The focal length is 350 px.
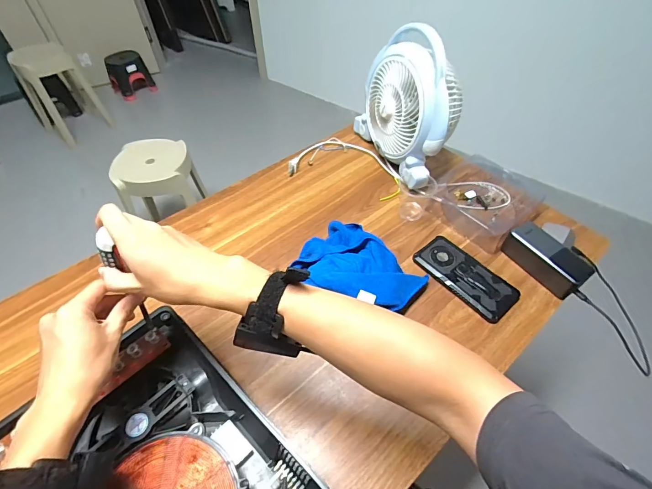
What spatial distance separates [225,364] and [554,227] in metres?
0.607

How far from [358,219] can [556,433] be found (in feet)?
1.641

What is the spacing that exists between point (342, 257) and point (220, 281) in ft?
0.845

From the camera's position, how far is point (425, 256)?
62.3 centimetres

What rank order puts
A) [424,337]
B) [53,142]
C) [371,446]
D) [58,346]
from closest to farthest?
[424,337] < [58,346] < [371,446] < [53,142]

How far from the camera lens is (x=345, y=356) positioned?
310mm

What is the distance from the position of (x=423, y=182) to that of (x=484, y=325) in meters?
0.302

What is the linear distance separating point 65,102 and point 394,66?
2420 millimetres

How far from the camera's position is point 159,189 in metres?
1.588

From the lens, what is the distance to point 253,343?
14.57 inches

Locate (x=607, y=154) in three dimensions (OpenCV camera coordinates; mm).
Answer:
(887, -282, 1113)

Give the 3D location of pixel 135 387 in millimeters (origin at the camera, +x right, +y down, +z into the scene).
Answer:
(-249, 188, 463)

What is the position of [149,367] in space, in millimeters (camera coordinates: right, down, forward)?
(-236, 165, 474)

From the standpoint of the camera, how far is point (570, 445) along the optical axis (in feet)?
0.766

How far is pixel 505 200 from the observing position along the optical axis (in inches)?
28.67

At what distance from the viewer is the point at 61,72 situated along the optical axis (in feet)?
7.114

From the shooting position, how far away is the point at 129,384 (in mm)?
461

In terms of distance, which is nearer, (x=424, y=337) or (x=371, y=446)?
(x=424, y=337)

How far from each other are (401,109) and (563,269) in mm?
403

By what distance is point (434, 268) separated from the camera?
1.989ft

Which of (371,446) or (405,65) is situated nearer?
(371,446)

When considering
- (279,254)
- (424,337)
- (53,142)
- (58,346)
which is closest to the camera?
(424,337)

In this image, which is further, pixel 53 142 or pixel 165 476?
pixel 53 142
